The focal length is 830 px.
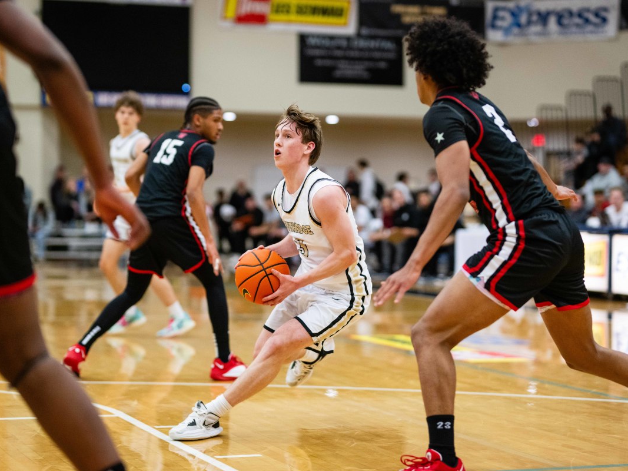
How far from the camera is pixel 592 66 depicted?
21.5 meters

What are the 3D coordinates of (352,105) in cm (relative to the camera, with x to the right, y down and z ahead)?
(100, -335, 2143)

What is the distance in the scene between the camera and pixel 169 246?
621cm

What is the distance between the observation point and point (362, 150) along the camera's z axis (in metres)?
24.3

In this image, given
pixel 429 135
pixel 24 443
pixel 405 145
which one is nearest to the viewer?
pixel 429 135

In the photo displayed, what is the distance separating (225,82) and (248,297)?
56.6ft

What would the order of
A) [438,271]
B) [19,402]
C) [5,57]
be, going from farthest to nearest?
[5,57] > [438,271] > [19,402]

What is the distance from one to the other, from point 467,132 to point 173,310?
5.14m

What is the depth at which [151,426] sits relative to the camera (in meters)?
4.53

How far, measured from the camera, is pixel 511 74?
21811 millimetres

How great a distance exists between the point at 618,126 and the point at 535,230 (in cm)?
1577

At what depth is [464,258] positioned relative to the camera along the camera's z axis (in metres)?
14.2

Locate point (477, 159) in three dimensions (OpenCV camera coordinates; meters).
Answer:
(0.71, -0.33, 3.62)

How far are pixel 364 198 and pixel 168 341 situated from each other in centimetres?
1265

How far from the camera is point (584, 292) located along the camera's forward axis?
3886mm

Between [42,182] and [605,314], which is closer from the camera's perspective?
[605,314]

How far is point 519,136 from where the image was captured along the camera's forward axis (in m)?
22.1

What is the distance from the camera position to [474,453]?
4.08 m

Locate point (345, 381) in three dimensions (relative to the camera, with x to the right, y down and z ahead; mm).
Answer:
(228, 1050, 5967)

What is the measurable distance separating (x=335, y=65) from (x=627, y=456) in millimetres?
17999

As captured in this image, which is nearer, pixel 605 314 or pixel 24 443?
pixel 24 443

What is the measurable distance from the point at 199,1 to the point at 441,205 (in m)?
18.4

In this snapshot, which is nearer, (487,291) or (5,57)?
(487,291)
